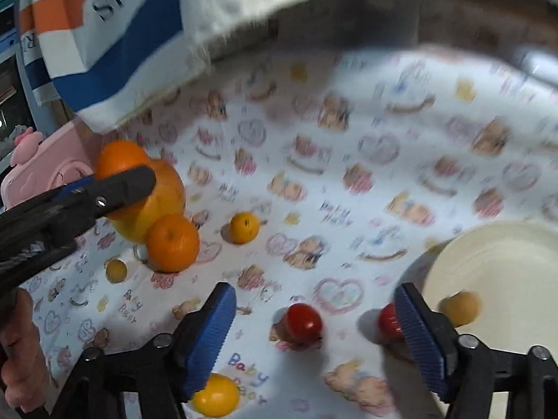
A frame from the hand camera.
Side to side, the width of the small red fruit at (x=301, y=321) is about 0.023 m.
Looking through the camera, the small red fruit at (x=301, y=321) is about 0.160 m away.
